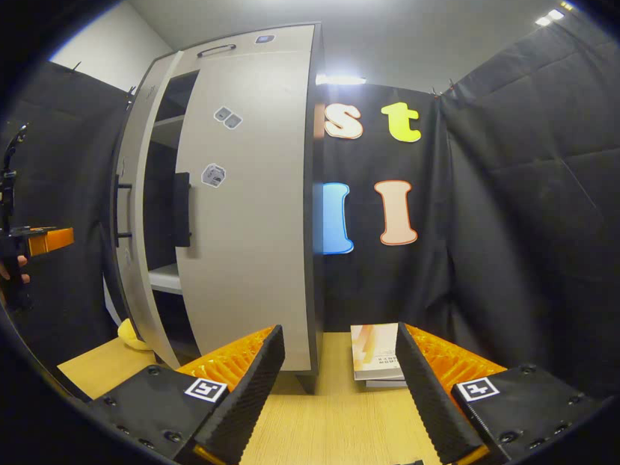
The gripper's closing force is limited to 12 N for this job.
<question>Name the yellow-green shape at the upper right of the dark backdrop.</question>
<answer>It is a cut-out letter "t".</answer>
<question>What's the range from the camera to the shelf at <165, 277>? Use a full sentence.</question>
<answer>Measured from the camera, the shelf at <165, 277> is 23.5 in away.</answer>
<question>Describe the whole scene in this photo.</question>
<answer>A tall light-grey cabinet with a partly open door stands on a wooden surface, with dark fabric hung around it and large colourful letters on the fabric behind. Two black and orange gripper fingers reach in from the bottom, and a book or box with a pale cover lies near the cabinet. Part of another black and orange device, with a hand on it, shows at the left edge.</answer>
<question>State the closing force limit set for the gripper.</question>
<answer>The closing force limit is 12 N.</answer>
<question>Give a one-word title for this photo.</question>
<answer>Cabinet</answer>
